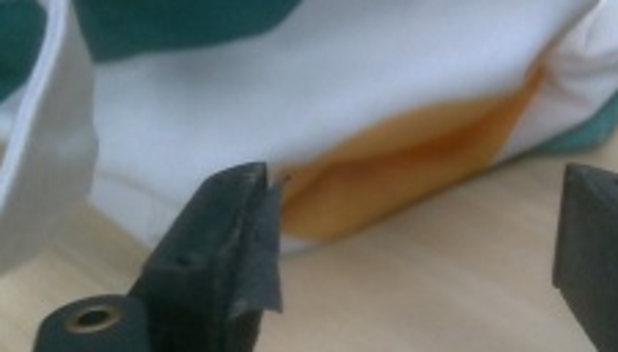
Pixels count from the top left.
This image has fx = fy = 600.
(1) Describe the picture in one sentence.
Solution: A robot gripper's two dark fingers are in front of a white fabric item with green and orange patches, lying on a pale wood-like surface.
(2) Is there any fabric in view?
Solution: Yes, there is.
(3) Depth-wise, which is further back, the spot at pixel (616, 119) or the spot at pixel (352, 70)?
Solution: The spot at pixel (616, 119)
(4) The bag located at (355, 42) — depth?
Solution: 16.0cm
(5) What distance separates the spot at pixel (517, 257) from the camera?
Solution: 18.9cm
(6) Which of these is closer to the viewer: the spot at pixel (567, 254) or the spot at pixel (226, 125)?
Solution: The spot at pixel (567, 254)
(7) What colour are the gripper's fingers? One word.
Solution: Black
